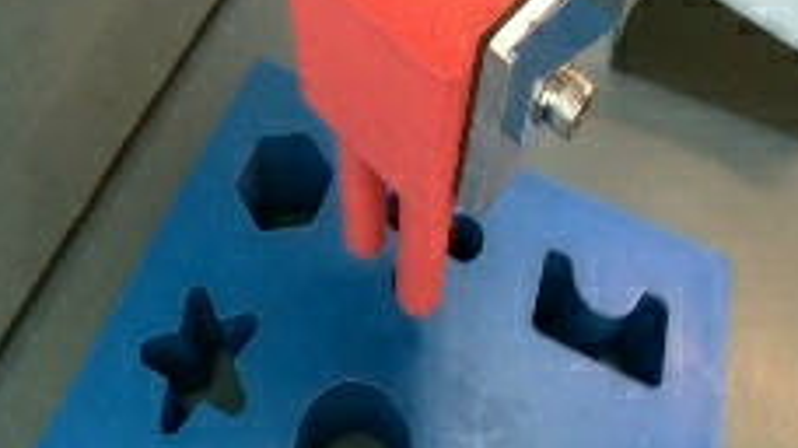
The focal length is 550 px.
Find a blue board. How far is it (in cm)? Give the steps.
Pixel: (554, 428)
Edge pixels: (89, 358), (722, 358)
Span in the image = 722 − 89 = 633 px
Real span ≈ 24.6 cm
Distance from the camera = focal length × real span ÷ span in the image = 550 × 24.6 ÷ 633 = 21.4 cm
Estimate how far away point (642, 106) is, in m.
0.331
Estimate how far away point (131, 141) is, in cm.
32.2
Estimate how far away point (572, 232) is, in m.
0.235
